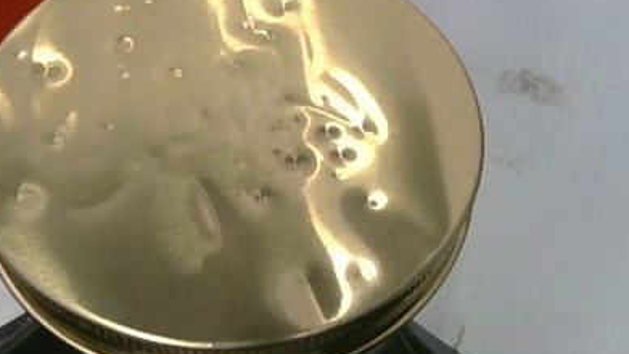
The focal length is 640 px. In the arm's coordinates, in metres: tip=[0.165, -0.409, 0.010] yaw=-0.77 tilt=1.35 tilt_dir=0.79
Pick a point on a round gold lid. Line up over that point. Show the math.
Round gold lid: pixel (222, 144)
Going straight down, the gripper lands at: (221, 327)
Error right in the picture ≈ 0.001 m
Error up in the picture ≈ 0.006 m
Picture right, in the arm's axes = (cos(yaw), sin(yaw)) = (cos(-0.77), sin(-0.77)) = (0.718, -0.696)
Picture up, in the arm's axes = (-sin(yaw), cos(yaw)) = (0.696, 0.718)
Move = error right × picture right + error up × picture up = 0.001 × (0.718, -0.696) + 0.006 × (0.696, 0.718) = (0.005, 0.004) m
Target = tip + move = (0.165, -0.409) + (0.005, 0.004) = (0.170, -0.405) m
Length of the move = √(0.005² + 0.004²) = 0.006 m
Lined up before moving (within 0.02 m)? 0.006 < 0.02, so yes
